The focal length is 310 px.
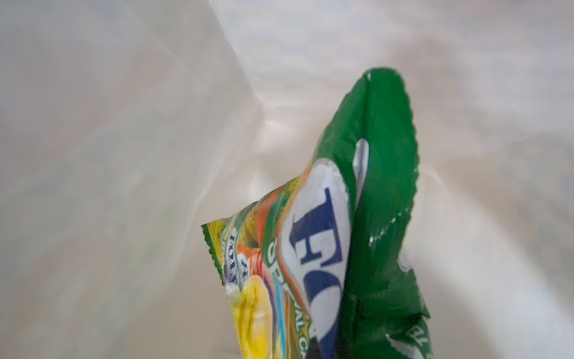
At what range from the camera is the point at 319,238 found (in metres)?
0.085

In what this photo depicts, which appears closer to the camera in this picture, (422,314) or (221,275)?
(422,314)

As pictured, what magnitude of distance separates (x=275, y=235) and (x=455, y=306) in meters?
0.199

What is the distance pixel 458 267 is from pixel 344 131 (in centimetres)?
21.3

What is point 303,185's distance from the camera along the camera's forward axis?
98mm

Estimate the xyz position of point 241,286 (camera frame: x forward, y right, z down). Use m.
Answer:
(0.147, -0.020, 0.046)

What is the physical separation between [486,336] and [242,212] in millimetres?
213

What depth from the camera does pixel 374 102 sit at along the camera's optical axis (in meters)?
0.087

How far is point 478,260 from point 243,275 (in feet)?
0.656

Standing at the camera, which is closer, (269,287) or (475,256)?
(269,287)

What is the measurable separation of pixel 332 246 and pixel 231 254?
0.088 metres

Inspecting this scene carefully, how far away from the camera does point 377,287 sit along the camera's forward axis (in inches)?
3.45

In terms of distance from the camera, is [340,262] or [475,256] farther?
[475,256]

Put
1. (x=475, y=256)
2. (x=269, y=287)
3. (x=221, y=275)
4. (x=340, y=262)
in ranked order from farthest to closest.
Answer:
(x=475, y=256) → (x=221, y=275) → (x=269, y=287) → (x=340, y=262)

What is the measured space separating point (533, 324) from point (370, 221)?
0.229 metres

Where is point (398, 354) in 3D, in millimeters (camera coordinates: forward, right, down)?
(85, 32, 47)

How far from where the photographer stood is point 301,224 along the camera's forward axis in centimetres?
9.0

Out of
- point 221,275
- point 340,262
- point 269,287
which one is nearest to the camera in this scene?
point 340,262

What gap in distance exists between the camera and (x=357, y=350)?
85 mm

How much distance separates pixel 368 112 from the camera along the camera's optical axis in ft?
0.288

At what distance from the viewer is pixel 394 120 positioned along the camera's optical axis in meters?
0.086

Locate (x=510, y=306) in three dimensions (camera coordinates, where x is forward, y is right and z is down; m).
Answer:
(0.222, 0.176, 0.094)

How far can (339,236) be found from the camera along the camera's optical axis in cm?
8.3
